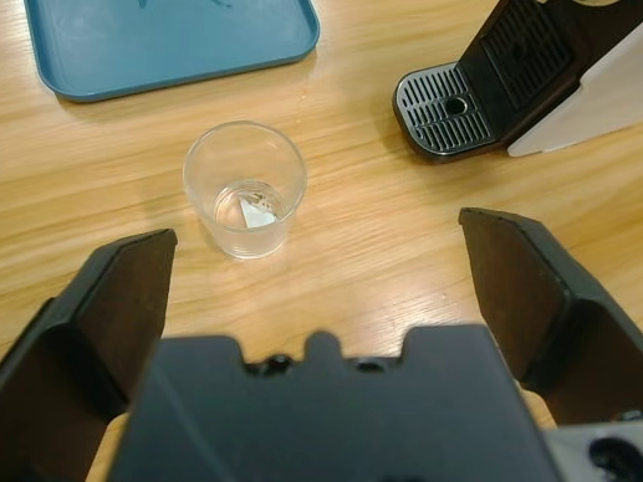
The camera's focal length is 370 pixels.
From this vantage point, how far off is the wooden table @ x=378, y=259?
Close to 307 mm.
For the spot at x=30, y=199 and the spot at x=564, y=403, whose distance to the camera is larger?
My answer is the spot at x=30, y=199.
farther from camera: the spot at x=629, y=50 than the spot at x=127, y=1? Reply YES or NO.
NO.
Need depth of the spot at x=289, y=127 from the camera.
Approximately 327 mm.
What depth would a depth sensor at the camera report for the spot at x=580, y=215?
Maybe 352 mm.
Find the distance between the spot at x=304, y=3 and the camera.
That's 359 mm.
